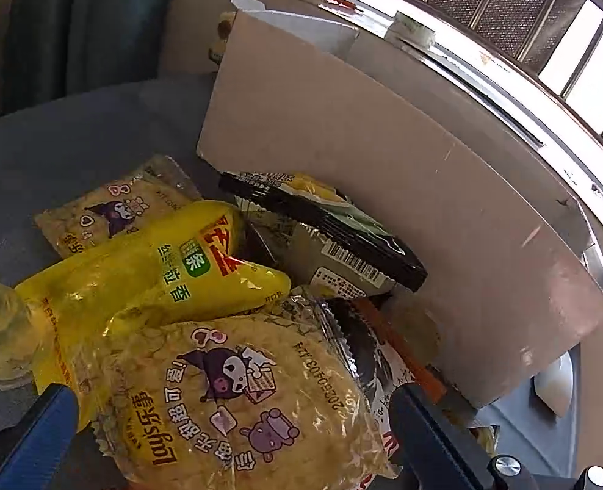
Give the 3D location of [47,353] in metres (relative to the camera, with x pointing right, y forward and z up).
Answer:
(-0.108, 0.131, -0.046)

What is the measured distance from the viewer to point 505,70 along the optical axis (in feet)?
2.36

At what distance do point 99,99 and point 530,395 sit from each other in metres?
0.46

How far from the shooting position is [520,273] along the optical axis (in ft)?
0.58

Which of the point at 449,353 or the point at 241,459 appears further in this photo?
the point at 449,353

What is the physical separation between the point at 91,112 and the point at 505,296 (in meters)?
0.33

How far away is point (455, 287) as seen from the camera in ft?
0.66

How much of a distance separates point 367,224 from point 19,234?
18.4 cm

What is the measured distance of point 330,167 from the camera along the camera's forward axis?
218 mm

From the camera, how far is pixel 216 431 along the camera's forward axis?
97 millimetres

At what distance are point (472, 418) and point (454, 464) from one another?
0.18m

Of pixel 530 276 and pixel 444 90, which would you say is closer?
pixel 530 276

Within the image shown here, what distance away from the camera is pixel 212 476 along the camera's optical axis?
0.09 m

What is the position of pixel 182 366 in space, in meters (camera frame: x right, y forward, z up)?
(-0.038, 0.113, -0.039)

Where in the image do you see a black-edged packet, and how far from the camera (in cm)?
[328, 236], 16.2 cm

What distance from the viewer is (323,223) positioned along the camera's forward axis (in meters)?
0.16

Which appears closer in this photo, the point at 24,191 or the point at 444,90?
the point at 24,191

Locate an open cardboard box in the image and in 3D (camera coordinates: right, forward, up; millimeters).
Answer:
(389,175), at (49, 200, 38)

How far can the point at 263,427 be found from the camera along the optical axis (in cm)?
10.1

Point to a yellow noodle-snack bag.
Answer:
(145, 273)
